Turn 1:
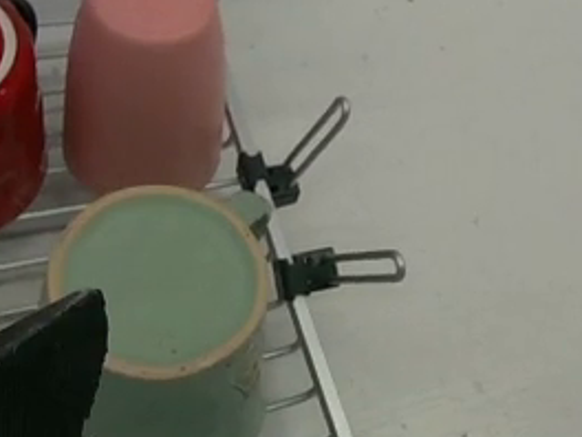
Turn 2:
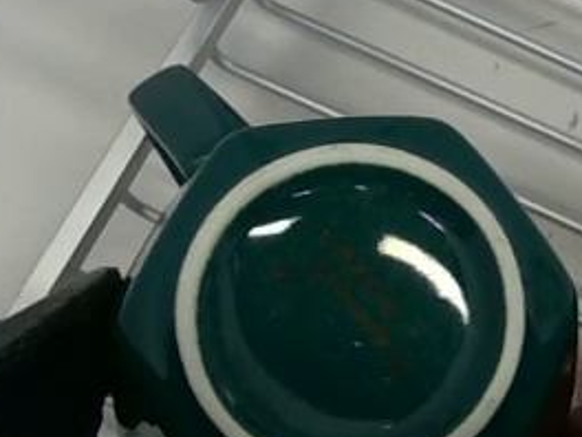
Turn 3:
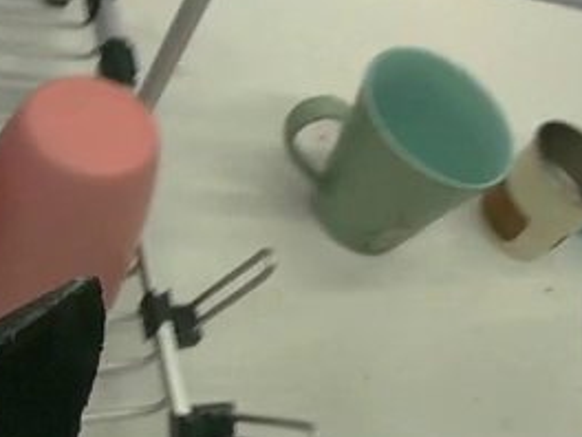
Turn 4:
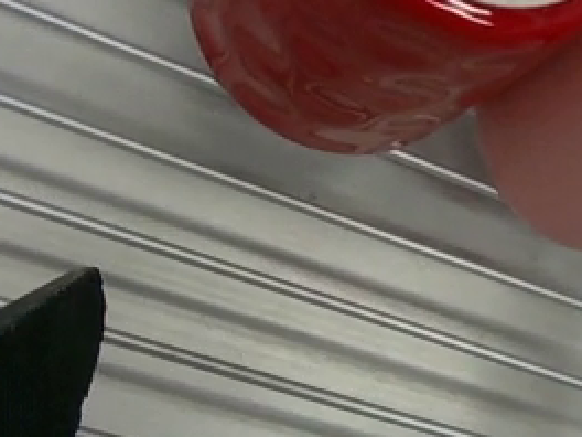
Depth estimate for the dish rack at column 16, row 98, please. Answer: about 262 millimetres
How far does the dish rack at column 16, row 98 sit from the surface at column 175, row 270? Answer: about 68 millimetres
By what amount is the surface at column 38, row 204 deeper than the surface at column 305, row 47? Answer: about 72 millimetres
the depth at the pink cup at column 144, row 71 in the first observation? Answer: about 357 millimetres
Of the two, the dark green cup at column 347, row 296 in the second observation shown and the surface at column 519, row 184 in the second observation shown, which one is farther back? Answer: the surface at column 519, row 184 in the second observation shown
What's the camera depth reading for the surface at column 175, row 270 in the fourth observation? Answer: about 265 millimetres
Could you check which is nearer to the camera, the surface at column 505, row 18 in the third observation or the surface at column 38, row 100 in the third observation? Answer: the surface at column 38, row 100 in the third observation
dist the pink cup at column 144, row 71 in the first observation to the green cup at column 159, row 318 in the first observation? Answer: about 117 millimetres
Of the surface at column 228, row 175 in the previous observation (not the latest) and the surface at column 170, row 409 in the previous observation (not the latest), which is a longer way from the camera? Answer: the surface at column 228, row 175 in the previous observation (not the latest)
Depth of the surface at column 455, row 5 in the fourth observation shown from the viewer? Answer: about 157 millimetres
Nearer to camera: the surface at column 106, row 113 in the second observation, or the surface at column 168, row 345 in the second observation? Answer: the surface at column 168, row 345 in the second observation
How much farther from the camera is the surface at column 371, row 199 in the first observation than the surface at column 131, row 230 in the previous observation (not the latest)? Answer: 147 millimetres
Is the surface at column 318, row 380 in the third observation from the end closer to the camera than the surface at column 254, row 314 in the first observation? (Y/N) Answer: Y
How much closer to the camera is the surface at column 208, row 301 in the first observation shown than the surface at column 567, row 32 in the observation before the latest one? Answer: 561 millimetres
